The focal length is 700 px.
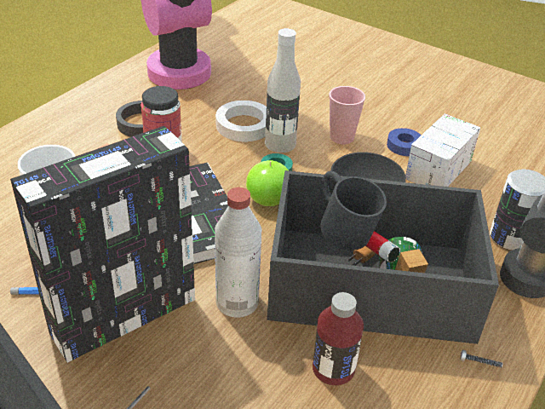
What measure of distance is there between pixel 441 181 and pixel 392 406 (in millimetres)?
464

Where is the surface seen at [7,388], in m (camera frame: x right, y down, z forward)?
(-0.188, 0.130, 0.495)

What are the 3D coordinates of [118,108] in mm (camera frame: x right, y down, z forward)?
(-301, -188, 1373)

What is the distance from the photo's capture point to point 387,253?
1003 mm

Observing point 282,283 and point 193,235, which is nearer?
point 282,283

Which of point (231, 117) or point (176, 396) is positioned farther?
point (231, 117)

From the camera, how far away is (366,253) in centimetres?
108.9

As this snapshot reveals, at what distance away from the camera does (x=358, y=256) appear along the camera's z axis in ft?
3.60

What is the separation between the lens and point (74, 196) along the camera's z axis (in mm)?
789

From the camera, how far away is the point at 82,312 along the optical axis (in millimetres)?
899

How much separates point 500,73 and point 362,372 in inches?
36.40

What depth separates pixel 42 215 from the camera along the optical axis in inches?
30.55

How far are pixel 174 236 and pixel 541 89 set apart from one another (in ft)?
3.27

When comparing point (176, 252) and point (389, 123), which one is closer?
point (176, 252)

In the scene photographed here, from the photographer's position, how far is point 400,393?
0.92 meters

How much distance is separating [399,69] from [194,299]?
2.697 ft

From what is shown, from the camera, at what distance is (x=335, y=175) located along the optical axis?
1.01 m
